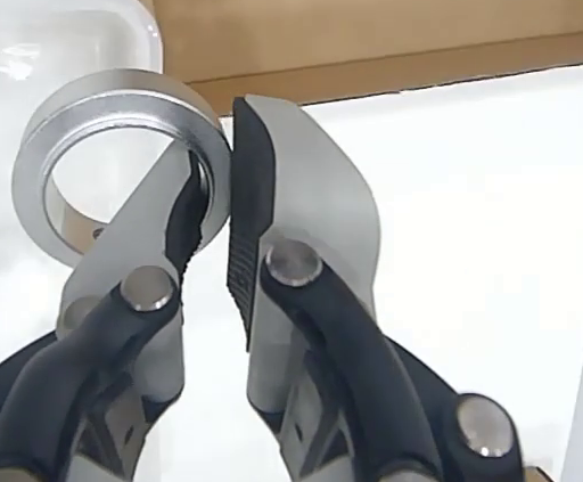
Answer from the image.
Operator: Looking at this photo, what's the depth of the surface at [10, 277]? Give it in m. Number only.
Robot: 0.278
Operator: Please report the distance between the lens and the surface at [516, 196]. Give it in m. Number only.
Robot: 0.361
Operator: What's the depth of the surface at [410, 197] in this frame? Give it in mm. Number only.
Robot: 337
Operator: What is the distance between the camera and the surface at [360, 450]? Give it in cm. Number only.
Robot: 6.9
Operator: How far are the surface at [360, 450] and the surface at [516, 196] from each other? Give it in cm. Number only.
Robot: 32.3
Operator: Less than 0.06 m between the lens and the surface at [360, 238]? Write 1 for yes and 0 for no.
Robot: 0
